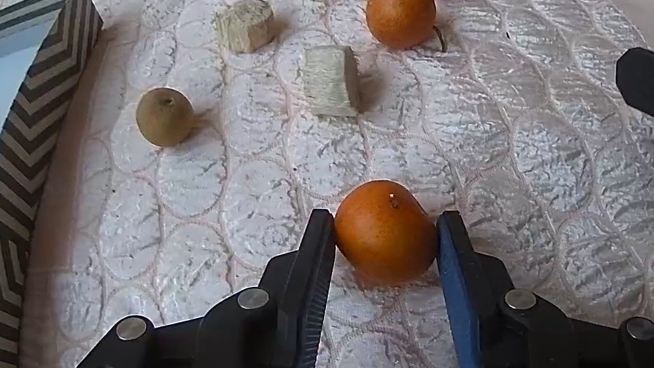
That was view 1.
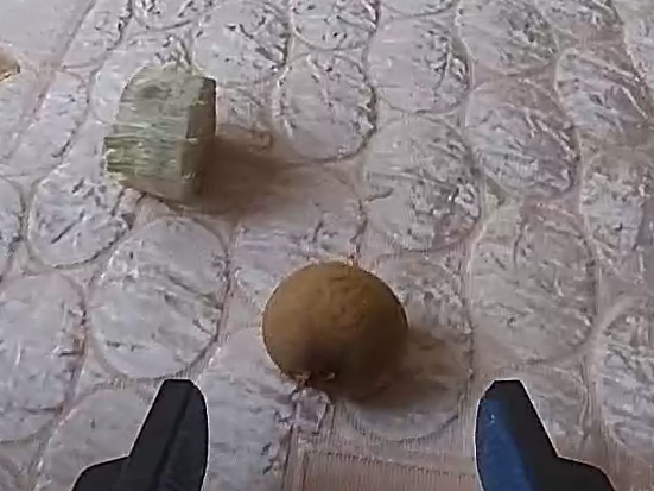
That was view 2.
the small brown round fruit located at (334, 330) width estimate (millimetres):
28
